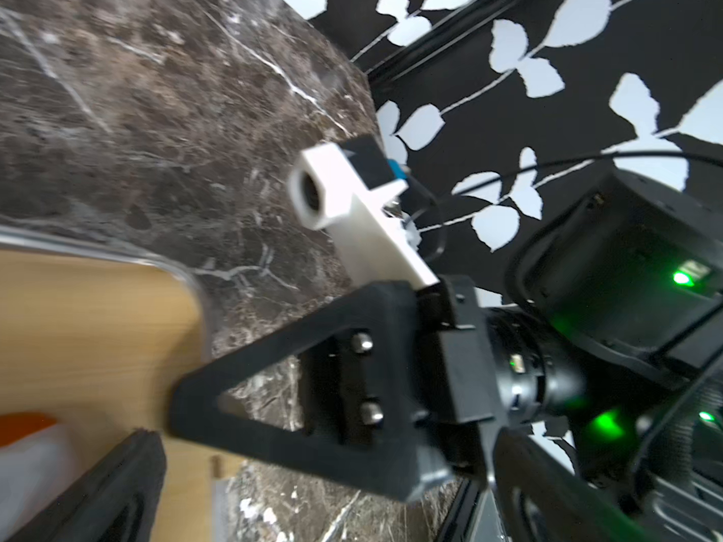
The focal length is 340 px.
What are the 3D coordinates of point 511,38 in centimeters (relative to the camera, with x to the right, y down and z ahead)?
(27.0, -40.0, 64.0)

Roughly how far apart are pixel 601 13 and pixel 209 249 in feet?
2.311

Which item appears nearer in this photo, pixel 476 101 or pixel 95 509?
pixel 95 509

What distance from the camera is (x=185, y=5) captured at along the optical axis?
0.298 metres

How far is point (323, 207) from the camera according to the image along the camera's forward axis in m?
0.164

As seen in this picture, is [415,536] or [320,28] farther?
[320,28]

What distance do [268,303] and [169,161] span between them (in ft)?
0.445

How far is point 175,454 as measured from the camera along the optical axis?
120 millimetres

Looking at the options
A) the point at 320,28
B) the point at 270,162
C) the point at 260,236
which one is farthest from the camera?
the point at 320,28

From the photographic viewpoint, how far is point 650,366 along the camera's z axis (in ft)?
0.530

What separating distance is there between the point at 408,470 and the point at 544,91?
2.260 feet

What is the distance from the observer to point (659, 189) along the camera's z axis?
153 mm

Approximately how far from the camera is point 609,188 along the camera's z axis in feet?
0.492

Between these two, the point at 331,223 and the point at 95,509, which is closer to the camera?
the point at 95,509

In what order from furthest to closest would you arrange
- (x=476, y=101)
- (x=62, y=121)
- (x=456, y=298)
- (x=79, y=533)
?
(x=476, y=101) > (x=62, y=121) > (x=456, y=298) > (x=79, y=533)

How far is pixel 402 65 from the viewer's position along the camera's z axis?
0.721 metres

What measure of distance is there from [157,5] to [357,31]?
439mm

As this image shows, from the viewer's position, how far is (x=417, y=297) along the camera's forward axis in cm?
13.7

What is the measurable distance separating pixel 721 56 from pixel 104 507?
0.787 meters

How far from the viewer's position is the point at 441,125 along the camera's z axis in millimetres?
709

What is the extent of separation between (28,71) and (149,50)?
0.320 feet

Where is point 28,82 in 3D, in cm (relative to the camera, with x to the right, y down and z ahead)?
(-19.4, -10.3, 17.4)

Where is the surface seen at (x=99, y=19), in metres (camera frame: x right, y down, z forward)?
(-0.190, -0.171, 0.220)
